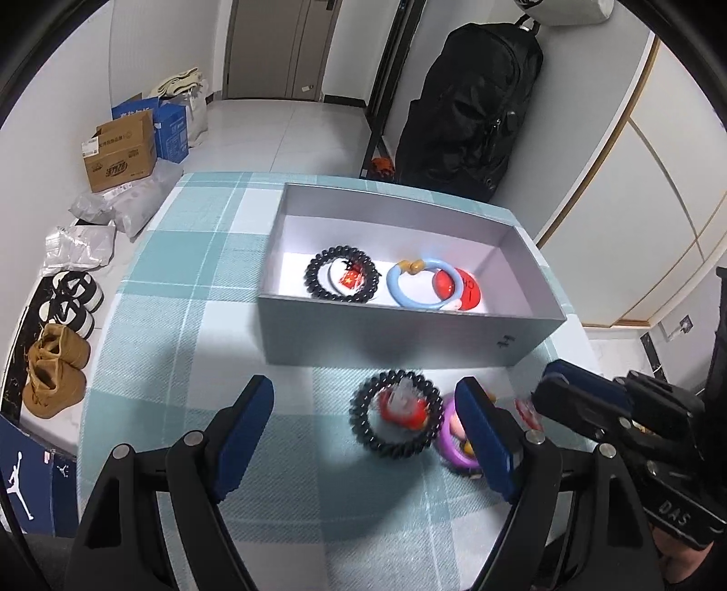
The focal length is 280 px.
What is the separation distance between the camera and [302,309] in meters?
0.115

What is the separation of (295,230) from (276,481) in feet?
0.527

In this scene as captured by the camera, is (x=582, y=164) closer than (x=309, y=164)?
Yes

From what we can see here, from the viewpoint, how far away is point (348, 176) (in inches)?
44.01

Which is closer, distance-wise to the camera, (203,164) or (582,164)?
(582,164)

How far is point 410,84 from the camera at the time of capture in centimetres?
87.9

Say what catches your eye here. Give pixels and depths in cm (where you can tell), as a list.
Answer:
- light blue ring (425, 284)
- red disc (470, 291): 21.8 cm
- purple ring (450, 443)
- black bag (473, 105): 33.8 cm
- grey open box (400, 337): 13.8 cm
- black bead bracelet (341, 278)

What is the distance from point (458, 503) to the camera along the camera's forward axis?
126mm

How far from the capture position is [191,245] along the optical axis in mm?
191

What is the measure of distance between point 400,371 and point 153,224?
24.2 centimetres

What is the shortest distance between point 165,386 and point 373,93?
7.606 feet

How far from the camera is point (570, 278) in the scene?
51.0 centimetres

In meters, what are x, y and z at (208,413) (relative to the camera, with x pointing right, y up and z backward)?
(-0.083, -0.056, -0.127)

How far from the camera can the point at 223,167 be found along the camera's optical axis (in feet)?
3.254

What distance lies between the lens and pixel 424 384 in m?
0.153

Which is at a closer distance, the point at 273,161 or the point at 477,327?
the point at 477,327

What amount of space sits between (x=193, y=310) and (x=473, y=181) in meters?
0.471

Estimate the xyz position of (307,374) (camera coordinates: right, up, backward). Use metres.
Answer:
(-0.032, -0.037, -0.157)
